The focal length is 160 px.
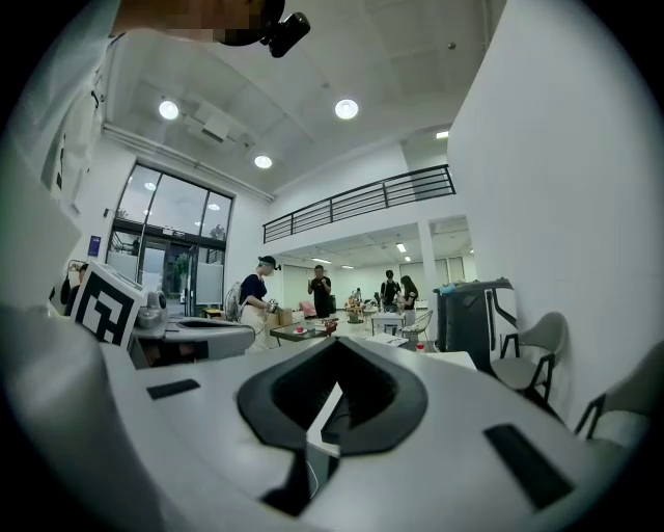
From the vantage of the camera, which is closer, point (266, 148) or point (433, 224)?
point (433, 224)

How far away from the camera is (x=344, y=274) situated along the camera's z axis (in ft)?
23.911

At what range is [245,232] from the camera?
5.102 m

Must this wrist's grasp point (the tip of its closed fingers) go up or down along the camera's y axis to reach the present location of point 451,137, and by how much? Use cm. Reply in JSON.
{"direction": "up", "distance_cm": 222.9}

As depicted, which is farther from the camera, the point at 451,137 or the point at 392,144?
the point at 392,144

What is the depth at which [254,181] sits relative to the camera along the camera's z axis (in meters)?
5.130

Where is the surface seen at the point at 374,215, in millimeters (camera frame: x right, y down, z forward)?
(872, -1054, 3454)

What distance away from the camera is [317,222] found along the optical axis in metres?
4.450

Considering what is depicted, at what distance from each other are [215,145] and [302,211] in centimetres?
367.8

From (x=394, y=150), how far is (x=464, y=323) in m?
4.383

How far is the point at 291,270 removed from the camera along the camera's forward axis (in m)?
6.675

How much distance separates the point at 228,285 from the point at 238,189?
341.0 centimetres

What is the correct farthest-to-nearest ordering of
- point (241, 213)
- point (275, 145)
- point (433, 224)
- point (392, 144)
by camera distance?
1. point (241, 213)
2. point (275, 145)
3. point (392, 144)
4. point (433, 224)

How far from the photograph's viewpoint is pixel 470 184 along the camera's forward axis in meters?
1.857

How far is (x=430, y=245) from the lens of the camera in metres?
2.756

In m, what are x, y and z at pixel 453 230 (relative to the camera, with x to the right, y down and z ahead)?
(3.003, -0.796, 3.387)

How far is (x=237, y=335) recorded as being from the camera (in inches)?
5.37

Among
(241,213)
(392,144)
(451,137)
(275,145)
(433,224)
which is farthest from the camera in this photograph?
(241,213)

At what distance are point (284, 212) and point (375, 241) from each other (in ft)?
11.058

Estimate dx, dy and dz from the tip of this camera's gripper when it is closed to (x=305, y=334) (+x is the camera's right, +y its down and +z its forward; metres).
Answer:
(-0.331, 0.750, 1.507)

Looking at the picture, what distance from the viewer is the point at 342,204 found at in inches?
160.79

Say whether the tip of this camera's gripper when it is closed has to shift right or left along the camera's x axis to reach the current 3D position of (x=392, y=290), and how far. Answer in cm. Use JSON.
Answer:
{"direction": "right", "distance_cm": 132.0}

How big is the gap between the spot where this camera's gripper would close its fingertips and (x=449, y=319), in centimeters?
177.2

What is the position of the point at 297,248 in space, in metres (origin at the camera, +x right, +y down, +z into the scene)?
(-1.184, -0.382, 4.651)

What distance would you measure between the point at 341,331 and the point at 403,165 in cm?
498.4

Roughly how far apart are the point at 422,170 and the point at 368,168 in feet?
4.828
